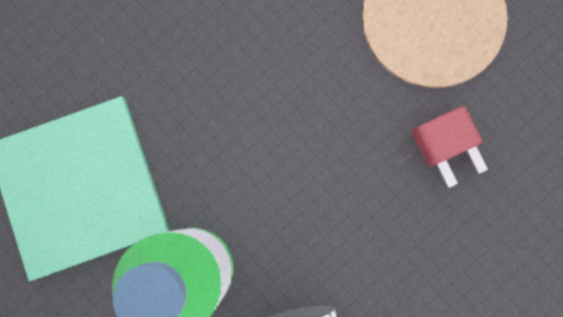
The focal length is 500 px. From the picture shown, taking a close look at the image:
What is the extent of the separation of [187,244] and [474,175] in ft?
0.67

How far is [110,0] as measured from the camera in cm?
35.3

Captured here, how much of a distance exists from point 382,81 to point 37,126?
23.9 cm

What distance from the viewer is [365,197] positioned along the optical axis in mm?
339

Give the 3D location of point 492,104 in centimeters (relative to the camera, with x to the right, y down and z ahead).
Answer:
(14.6, -3.7, 34.6)

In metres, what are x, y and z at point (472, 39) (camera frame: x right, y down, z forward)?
(0.131, -0.081, 0.347)

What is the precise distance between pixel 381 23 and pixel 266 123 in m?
0.10

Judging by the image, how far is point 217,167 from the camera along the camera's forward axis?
34.0cm

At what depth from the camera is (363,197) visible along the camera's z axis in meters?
0.34

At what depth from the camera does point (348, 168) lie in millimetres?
341

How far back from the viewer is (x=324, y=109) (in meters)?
0.34

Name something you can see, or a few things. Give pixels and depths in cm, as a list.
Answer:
- bottle [171, 283]: 21.7 cm
- tile [77, 187]: 33.1 cm
- coaster [434, 17]: 34.8 cm
- plug [450, 142]: 32.5 cm

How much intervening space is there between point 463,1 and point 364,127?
0.366ft

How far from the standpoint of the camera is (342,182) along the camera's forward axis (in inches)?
13.37

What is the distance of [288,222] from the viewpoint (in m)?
0.34
